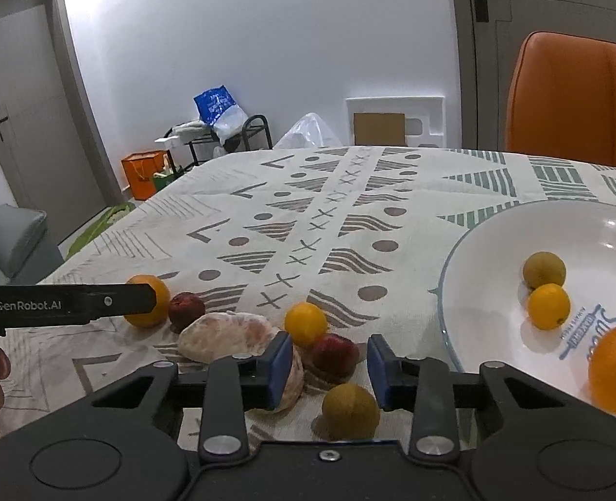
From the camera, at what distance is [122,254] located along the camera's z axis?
0.34m

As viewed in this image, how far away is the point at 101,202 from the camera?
2.53m

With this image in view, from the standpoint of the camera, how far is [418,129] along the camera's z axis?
153.3cm

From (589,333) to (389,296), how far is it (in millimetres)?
127

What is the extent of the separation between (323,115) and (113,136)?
1.72 m

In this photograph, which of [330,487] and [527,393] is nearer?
[330,487]

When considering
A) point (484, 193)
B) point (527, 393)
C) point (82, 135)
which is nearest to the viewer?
point (527, 393)

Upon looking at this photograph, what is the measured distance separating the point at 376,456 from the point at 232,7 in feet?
6.62

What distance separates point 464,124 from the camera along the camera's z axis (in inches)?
56.52

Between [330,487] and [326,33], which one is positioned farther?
[326,33]

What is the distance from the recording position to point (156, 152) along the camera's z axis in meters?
2.22

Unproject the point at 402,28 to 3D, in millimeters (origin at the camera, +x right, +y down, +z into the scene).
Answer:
(394, -961, 1318)

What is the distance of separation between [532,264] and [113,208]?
290.4 cm

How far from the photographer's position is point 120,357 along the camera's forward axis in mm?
221

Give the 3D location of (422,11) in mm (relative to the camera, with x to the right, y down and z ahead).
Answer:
(467, -1013, 1230)

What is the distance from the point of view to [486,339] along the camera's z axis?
161mm

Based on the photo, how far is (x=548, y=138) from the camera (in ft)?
1.53

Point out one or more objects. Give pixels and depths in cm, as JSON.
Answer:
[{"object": "small orange", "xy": [306, 323], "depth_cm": 19.6}, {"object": "orange chair", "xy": [601, 103], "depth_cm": 44.6}, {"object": "peeled pomelo", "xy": [227, 336], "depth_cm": 20.2}, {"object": "red fruit", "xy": [335, 354], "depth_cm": 17.6}, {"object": "white plate", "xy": [470, 273], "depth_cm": 18.5}, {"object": "brown-green fruit", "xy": [351, 410], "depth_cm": 14.5}]
